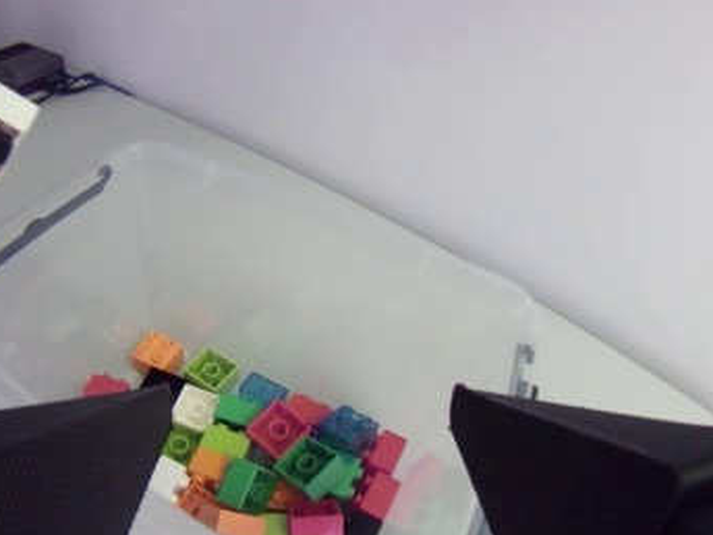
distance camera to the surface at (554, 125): 42.2 cm
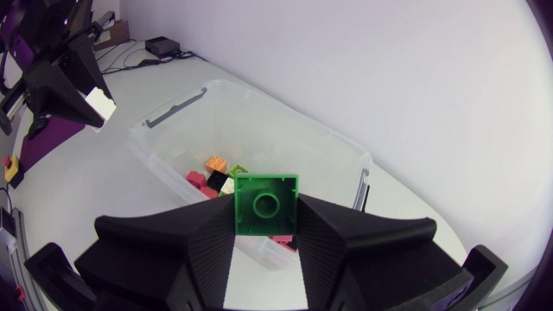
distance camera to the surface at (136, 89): 56.7 cm
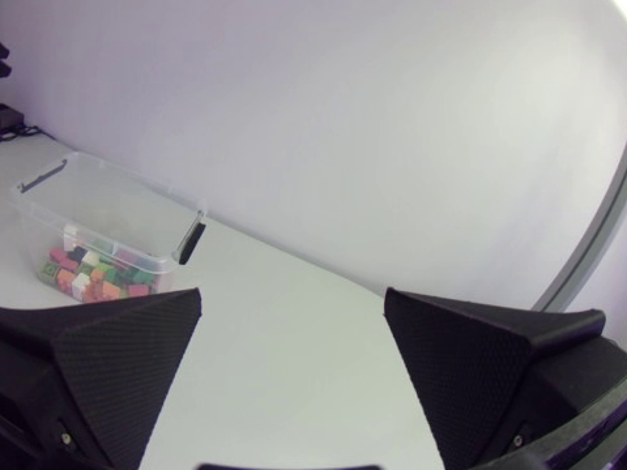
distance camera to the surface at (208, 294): 52.2 cm
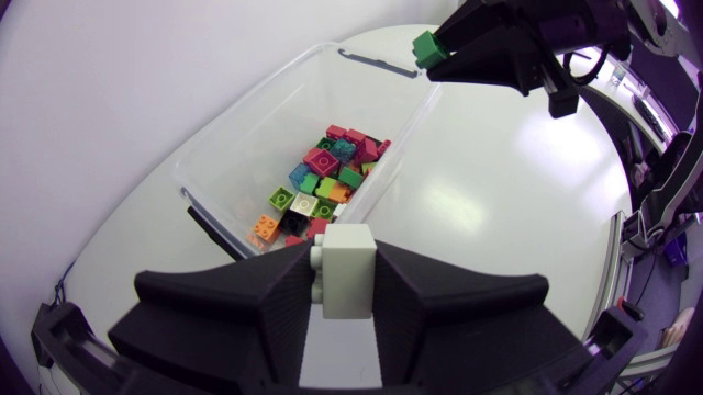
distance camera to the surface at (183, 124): 47.2 cm
